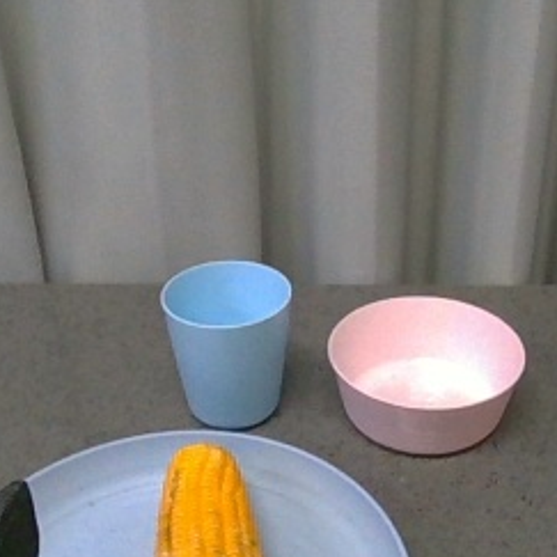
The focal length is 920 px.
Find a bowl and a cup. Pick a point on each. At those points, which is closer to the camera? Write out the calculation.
Bowl: at (427, 367), depth ≈ 60.6 cm
Cup: at (234, 390), depth ≈ 54.1 cm
Comparison: 54.1 < 60.6
Closer to the camera: cup
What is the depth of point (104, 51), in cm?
62.5
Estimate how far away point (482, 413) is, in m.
0.517
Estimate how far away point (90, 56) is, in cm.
62.9
